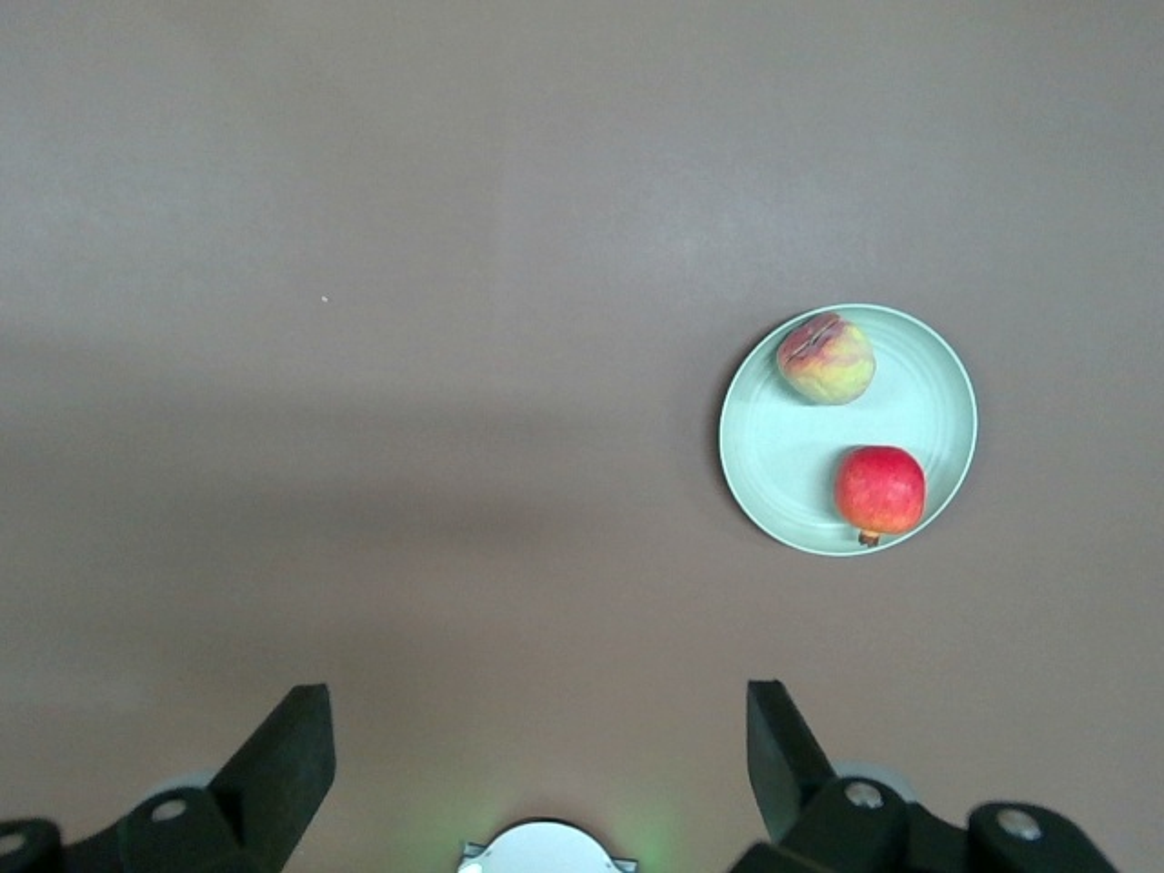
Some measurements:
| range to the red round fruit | 57.3 cm |
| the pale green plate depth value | 63.9 cm |
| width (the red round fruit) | 6.9 cm |
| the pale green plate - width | 22.4 cm |
